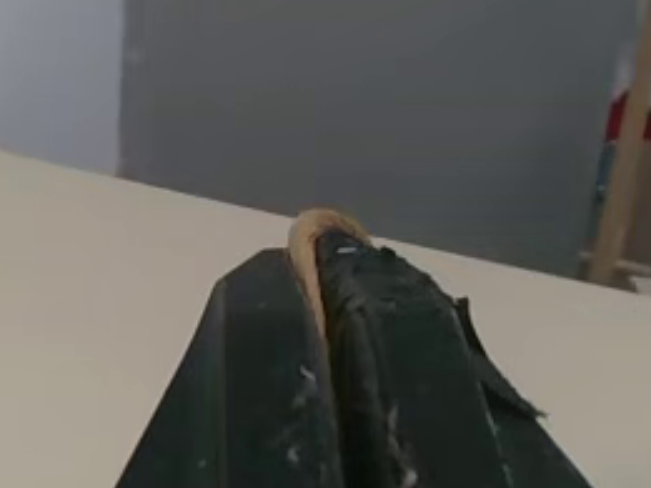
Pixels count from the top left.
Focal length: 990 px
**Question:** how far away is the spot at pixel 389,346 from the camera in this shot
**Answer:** Roughly 7.3 centimeters from the viewpoint.

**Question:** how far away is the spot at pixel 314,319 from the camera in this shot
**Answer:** Roughly 7.7 centimeters from the viewpoint.

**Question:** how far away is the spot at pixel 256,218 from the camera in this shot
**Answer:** Roughly 78.3 centimeters from the viewpoint.

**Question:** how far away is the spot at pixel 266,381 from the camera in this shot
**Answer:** Roughly 6.8 centimeters from the viewpoint.

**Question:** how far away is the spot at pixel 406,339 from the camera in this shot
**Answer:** Roughly 7.5 centimeters from the viewpoint.

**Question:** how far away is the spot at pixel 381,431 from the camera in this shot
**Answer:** Roughly 6.6 centimeters from the viewpoint.

